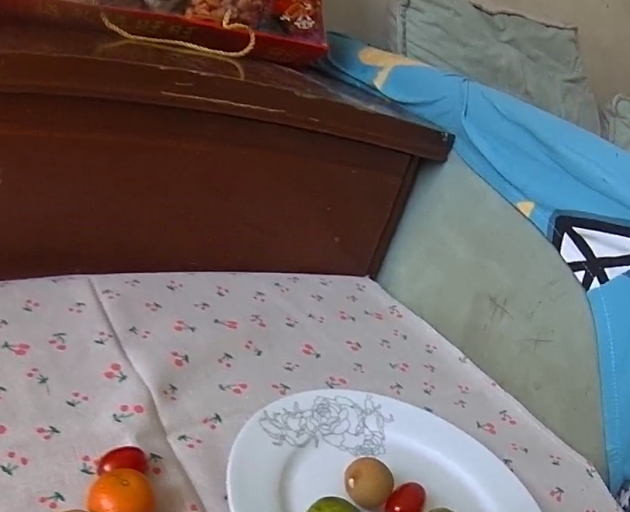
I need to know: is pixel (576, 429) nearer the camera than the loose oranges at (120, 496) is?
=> no
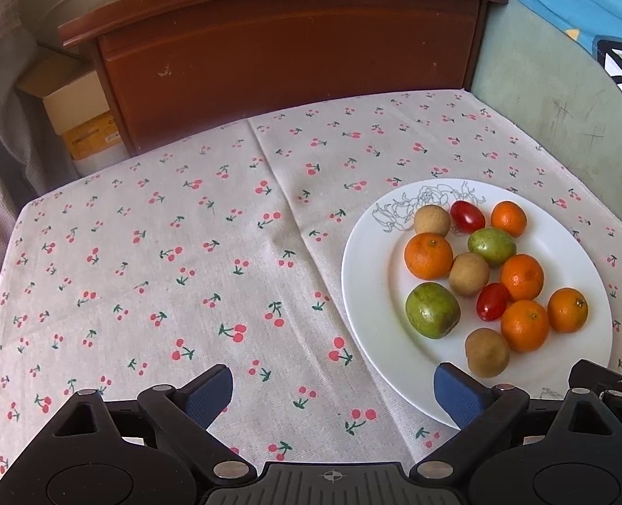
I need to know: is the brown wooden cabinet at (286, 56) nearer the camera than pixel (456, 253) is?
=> no
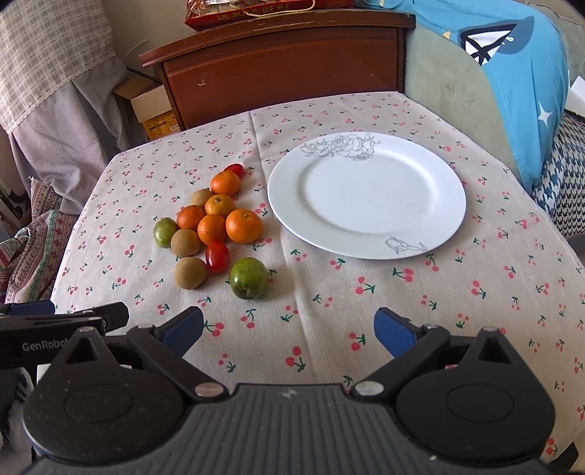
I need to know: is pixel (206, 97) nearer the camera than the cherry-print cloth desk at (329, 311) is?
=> no
